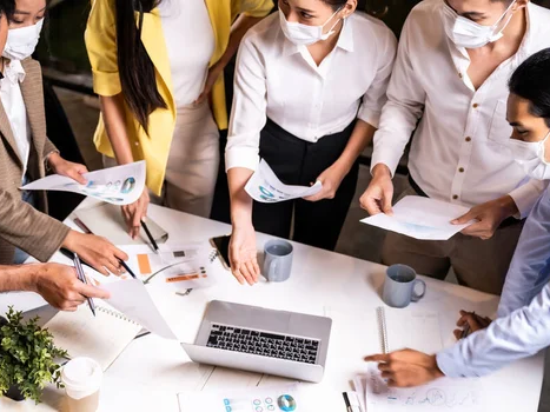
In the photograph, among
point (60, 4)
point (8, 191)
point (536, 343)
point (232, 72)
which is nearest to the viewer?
point (536, 343)

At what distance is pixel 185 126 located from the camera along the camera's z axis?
8.64ft

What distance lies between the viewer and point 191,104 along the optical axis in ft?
8.48

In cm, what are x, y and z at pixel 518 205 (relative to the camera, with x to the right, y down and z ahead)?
(68, 0, 213)

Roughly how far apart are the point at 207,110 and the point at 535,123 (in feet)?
4.11

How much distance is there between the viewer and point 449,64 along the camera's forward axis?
215 cm

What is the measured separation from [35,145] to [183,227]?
1.71 feet

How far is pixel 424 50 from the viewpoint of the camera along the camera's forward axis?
2.19 metres

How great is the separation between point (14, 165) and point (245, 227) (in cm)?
69

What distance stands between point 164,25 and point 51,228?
72cm

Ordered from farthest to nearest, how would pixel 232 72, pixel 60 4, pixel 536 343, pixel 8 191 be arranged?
pixel 60 4 → pixel 232 72 → pixel 8 191 → pixel 536 343

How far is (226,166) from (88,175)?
42 cm

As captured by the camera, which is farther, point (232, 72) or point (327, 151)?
point (232, 72)

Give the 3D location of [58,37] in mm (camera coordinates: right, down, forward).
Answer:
(-1205, -940, 4182)

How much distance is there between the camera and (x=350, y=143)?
8.10 feet

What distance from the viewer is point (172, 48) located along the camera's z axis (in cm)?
239

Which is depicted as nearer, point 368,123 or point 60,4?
point 368,123

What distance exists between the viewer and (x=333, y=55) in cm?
230

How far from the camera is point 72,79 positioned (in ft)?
14.6

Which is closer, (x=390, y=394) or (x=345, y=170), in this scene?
(x=390, y=394)

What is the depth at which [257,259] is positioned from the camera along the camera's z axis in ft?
7.55

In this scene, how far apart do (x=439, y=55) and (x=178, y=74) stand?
84 cm

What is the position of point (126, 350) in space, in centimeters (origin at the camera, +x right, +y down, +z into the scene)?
(-39, 38, 199)
